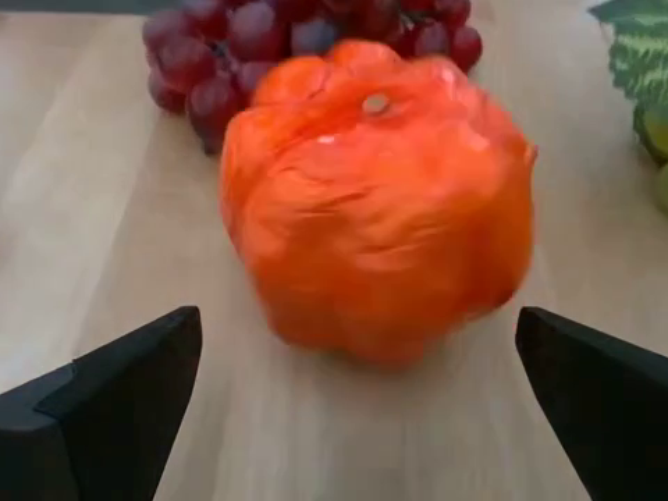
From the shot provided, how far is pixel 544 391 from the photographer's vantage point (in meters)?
0.097

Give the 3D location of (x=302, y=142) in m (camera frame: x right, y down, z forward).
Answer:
(-0.006, -0.021, 0.089)

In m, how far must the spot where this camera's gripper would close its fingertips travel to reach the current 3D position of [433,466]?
0.038

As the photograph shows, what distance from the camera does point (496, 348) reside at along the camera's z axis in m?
0.128

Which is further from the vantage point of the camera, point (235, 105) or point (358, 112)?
point (235, 105)

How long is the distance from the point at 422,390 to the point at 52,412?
8.9 cm

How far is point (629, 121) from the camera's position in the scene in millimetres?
179

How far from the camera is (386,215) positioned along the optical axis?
0.268 ft

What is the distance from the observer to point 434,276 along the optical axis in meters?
0.086

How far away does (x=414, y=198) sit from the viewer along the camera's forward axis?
81mm

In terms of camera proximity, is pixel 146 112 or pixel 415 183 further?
pixel 146 112

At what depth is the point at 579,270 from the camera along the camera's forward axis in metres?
0.142

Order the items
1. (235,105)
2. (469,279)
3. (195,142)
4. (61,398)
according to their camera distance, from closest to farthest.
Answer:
(61,398) → (469,279) → (235,105) → (195,142)

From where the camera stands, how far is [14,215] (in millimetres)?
148

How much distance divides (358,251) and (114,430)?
0.051 meters

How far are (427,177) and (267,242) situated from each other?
33 millimetres

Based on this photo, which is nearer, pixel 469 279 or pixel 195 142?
pixel 469 279

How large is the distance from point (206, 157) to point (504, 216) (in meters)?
0.114

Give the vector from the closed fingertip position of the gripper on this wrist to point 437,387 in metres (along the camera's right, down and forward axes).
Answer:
(0.022, 0.017, 0.012)

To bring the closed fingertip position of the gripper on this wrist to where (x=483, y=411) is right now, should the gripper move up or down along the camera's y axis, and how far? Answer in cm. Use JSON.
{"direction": "down", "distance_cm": 2.2}

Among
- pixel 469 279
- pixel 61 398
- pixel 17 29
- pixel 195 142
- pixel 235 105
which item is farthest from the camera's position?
pixel 17 29

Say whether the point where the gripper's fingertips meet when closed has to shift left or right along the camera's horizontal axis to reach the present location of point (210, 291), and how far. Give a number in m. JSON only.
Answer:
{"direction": "left", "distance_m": 0.043}

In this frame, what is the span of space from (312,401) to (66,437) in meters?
0.069

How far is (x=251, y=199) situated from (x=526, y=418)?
0.296 ft

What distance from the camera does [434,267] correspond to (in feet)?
0.279

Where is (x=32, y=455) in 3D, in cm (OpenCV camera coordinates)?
(-3.7, 2.5, 5.3)

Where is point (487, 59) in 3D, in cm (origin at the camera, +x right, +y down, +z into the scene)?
(6.6, -8.3, 19.8)
